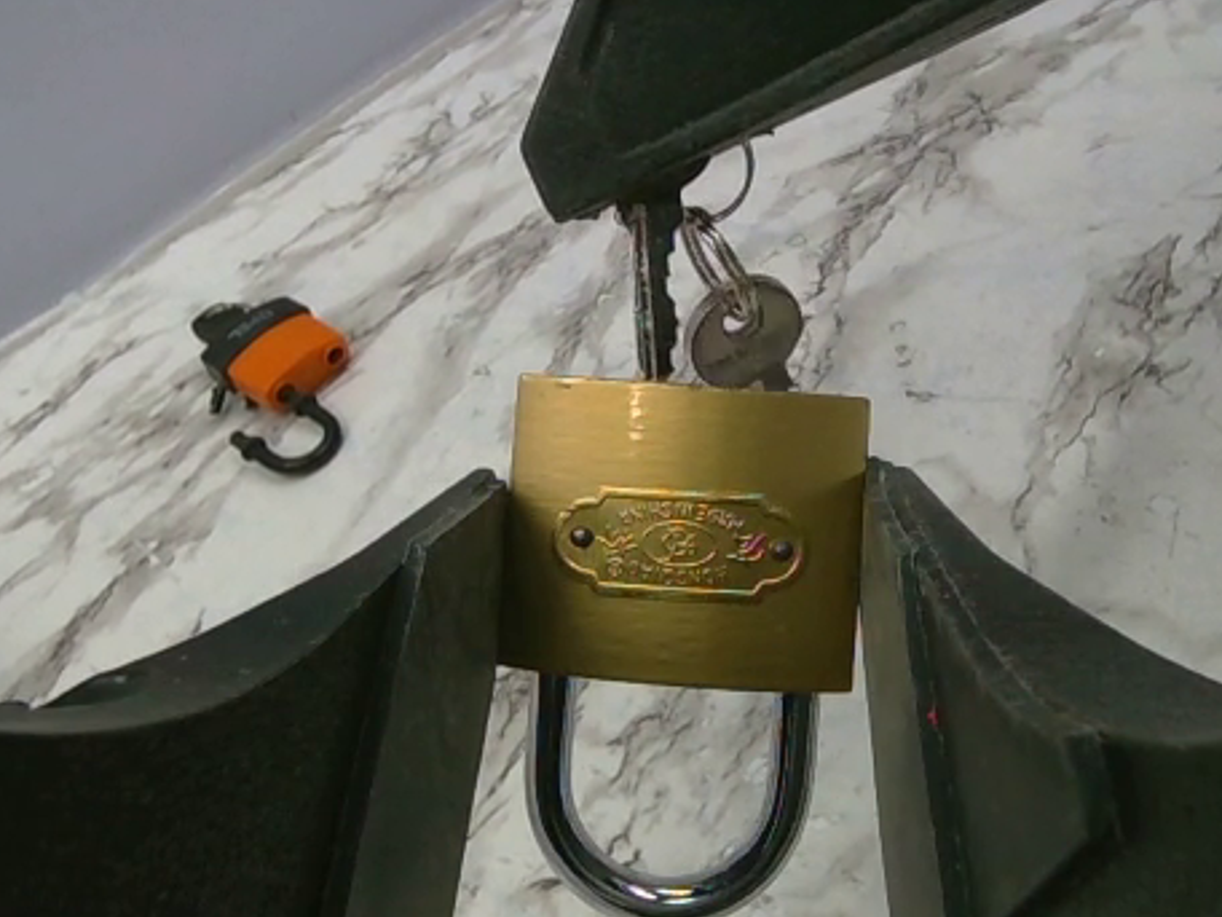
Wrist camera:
Question: To bring the silver key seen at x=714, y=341 over to the brass padlock, does the robot need to move it down or up in the image?
(a) up
(b) down
Answer: (b)

Question: Would the brass padlock turn out narrow enough for fingers spreading to 25 mm?
(a) Yes
(b) No
Answer: (b)

